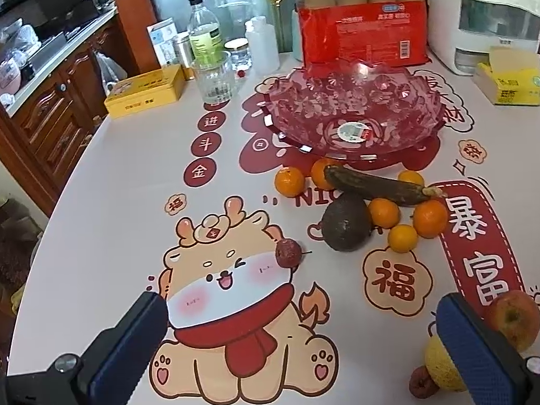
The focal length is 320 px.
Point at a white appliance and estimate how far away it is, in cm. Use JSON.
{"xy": [488, 8], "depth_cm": 47.3}
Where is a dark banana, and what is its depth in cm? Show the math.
Position in the image: (376, 184)
Edge pixels: (325, 175), (427, 200)
Apparent size = sqrt((427 - 325)**2 + (200 - 175)**2) = 105 px
Actual size ~ 12.6 cm
Depth = focal length * actual size / apparent size = 320 * 12.6 / 105 = 38.4 cm
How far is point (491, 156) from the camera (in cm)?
44.8
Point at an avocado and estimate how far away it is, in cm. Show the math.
Position in the image: (344, 222)
Edge pixels: (336, 198), (355, 249)
Apparent size = sqrt((355 - 336)**2 + (249 - 198)**2) = 54 px
Actual size ~ 6.1 cm
Depth = focal length * actual size / apparent size = 320 * 6.1 / 54 = 36.1 cm
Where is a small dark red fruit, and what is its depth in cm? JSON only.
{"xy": [287, 252], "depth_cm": 35.3}
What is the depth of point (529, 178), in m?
0.412
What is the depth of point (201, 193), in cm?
45.6
